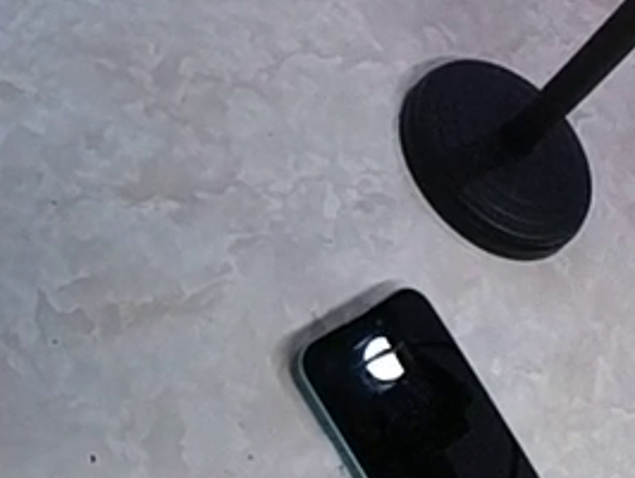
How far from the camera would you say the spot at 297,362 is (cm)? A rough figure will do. 32cm
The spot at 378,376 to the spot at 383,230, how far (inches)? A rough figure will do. 3in
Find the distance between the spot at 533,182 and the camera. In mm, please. 415mm
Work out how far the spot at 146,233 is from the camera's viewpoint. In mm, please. 330mm
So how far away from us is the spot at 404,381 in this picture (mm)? 338mm
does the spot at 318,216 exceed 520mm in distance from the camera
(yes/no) no
